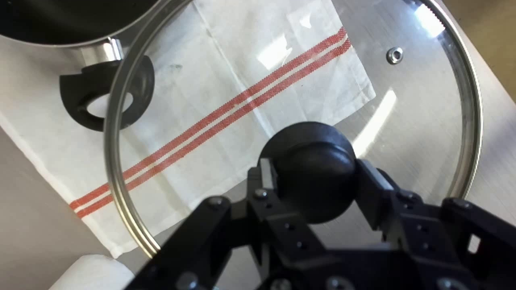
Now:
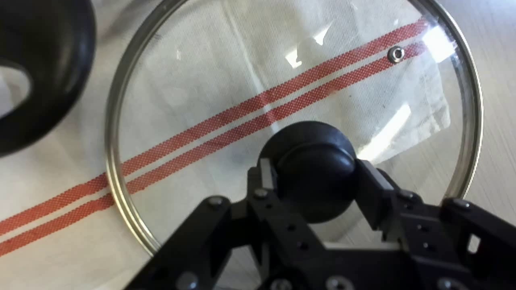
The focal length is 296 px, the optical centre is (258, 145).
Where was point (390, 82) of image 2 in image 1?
[328, 73]
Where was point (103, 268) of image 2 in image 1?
[165, 207]
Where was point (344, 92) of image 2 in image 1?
[297, 83]
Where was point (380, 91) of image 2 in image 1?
[321, 80]
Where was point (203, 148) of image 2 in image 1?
[215, 128]
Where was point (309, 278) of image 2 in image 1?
on the gripper
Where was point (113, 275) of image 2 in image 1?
[171, 211]
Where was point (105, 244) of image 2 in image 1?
[164, 192]
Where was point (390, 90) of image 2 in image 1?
[328, 78]
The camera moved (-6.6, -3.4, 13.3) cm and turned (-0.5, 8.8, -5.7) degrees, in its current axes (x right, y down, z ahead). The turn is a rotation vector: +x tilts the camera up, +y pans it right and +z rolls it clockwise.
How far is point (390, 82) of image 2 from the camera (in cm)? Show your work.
Match in image 1: (328, 73)
Lens distortion: small
With the camera's turn undone = (328, 73) rotated by (0.5, -8.8, 5.7) degrees = (288, 77)
Parallax in x = 288 - 390 = -102 px
Pixels from centre = 288 - 258 = 30 px
Depth = (focal length * move right - pixels from centre * move ahead) / parallax = (296 * (-6.6) - 30 * 13.3) / (-102) = (-1953.6 - 399) / (-102) = -2352.6 / (-102) = 23.1 cm
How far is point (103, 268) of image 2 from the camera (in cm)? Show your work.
Match in image 1: (165, 207)
Lens distortion: small
With the camera's turn undone = (165, 207) rotated by (0.5, -8.8, 5.7) degrees = (106, 196)
Parallax in y = 196 - 268 = -72 px
Pixels from centre = 196 - 145 = 51 px
Depth = (focal length * move down - pixels from centre * move ahead) / parallax = (296 * (-3.4) - 51 * 13.3) / (-72) = (-1006.4 - 678.3) / (-72) = -1684.7 / (-72) = 23.4 cm
